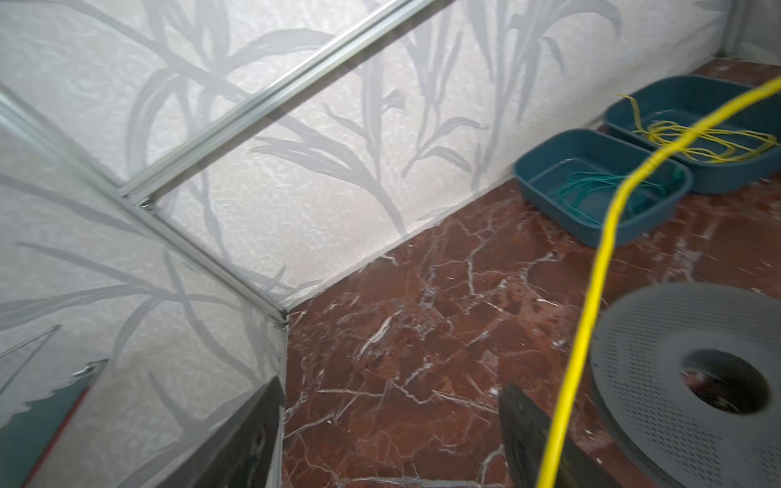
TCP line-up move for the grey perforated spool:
Right: 27.0 centimetres; down: 16.7 centimetres.
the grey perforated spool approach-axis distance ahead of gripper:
7.6 centimetres.
